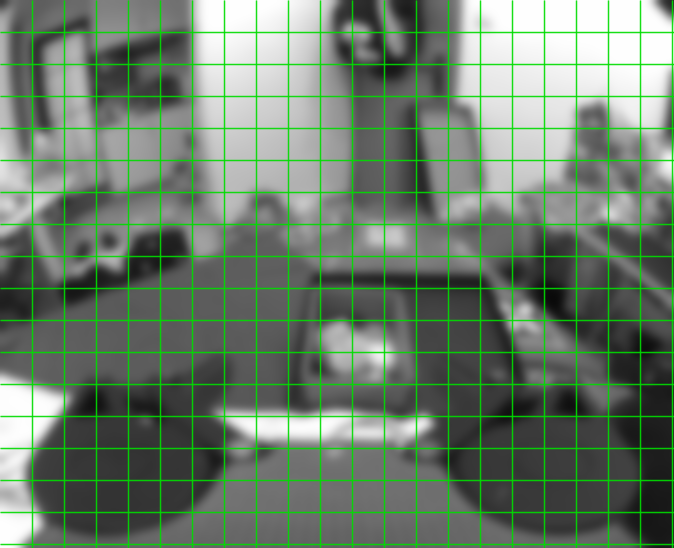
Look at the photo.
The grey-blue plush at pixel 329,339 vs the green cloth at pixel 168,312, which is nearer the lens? the grey-blue plush
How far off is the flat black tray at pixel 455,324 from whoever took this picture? 60.6 cm
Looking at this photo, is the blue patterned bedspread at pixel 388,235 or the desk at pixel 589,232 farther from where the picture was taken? the blue patterned bedspread
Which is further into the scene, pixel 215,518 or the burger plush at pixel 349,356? the burger plush at pixel 349,356
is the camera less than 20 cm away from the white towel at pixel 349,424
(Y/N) N
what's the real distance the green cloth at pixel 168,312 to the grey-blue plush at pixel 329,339 41.7 cm
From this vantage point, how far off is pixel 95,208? 224.7 cm
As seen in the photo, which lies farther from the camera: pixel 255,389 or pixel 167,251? pixel 167,251
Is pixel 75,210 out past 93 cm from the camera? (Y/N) Y
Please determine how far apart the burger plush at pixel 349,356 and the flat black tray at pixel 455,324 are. 28.6 cm
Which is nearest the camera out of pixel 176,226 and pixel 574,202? pixel 574,202
